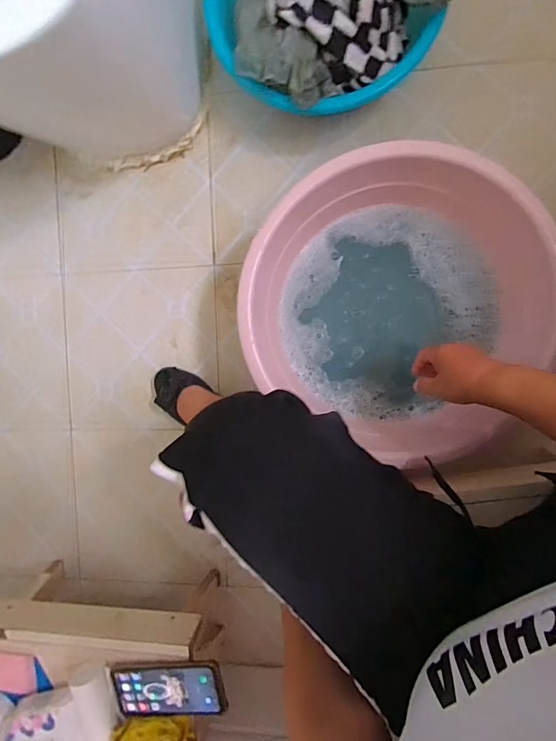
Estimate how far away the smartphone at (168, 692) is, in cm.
55.9
